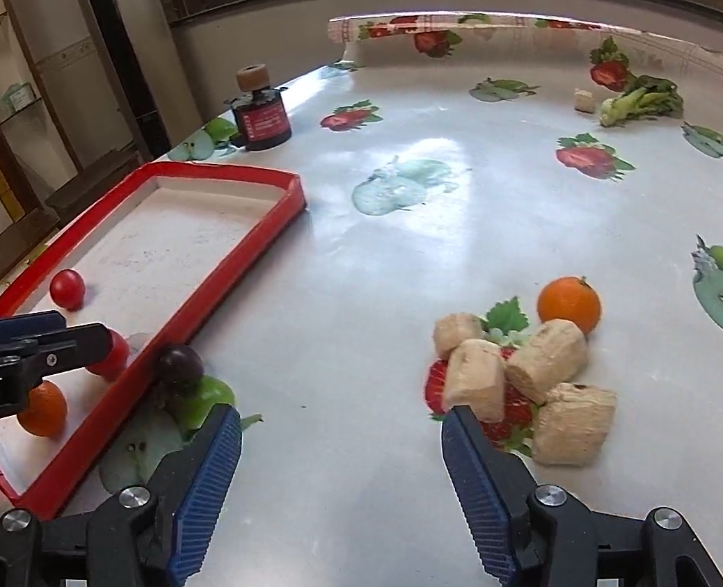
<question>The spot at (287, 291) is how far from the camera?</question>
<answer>10.6 inches</answer>
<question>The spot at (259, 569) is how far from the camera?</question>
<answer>5.9 inches</answer>
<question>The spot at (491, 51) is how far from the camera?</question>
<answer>20.7 inches</answer>
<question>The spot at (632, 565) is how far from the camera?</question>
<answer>2.3 inches</answer>
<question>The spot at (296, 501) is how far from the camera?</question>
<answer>6.8 inches</answer>
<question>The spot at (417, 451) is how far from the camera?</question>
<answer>7.2 inches</answer>
